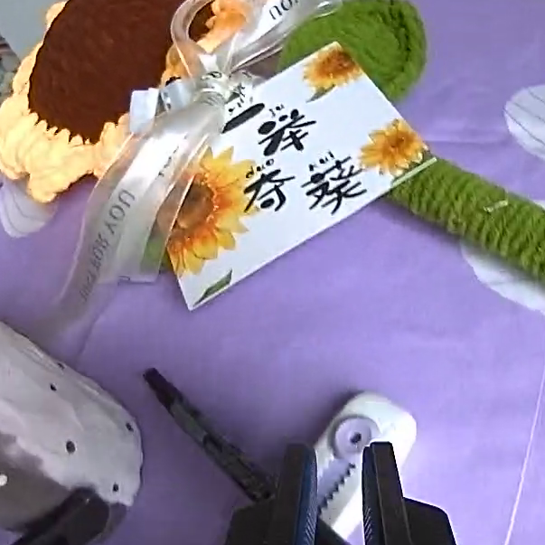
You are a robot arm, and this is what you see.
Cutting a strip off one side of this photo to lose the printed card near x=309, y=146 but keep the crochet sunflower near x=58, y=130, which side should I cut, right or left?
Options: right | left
right
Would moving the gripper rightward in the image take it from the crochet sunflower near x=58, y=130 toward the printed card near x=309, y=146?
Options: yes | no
yes
